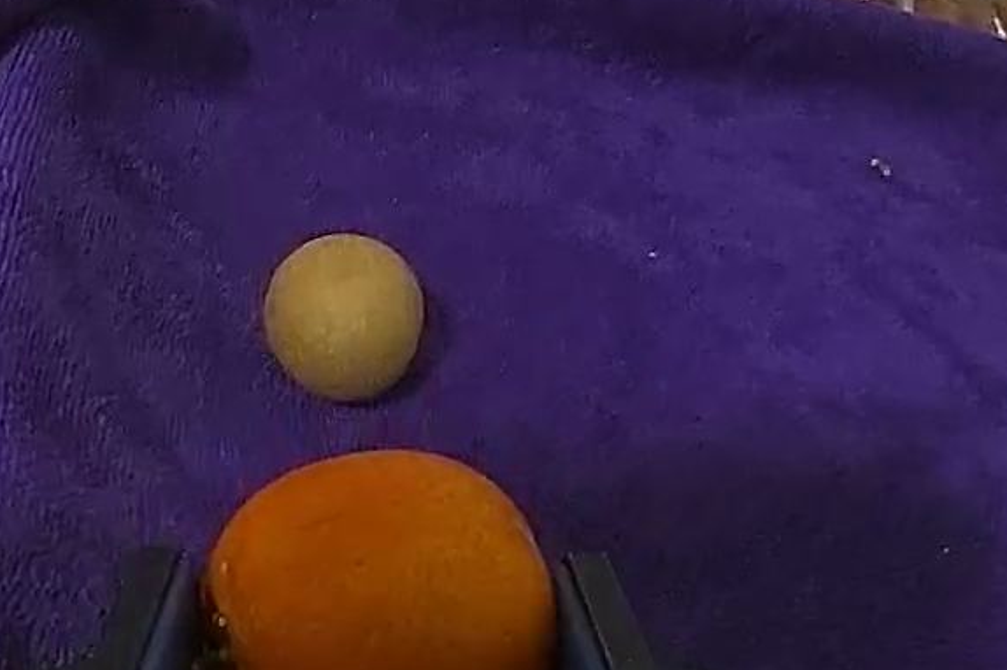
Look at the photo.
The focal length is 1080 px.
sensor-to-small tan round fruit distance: 16.8 cm.
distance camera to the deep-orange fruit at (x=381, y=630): 9.9 cm.
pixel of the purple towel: (x=653, y=179)
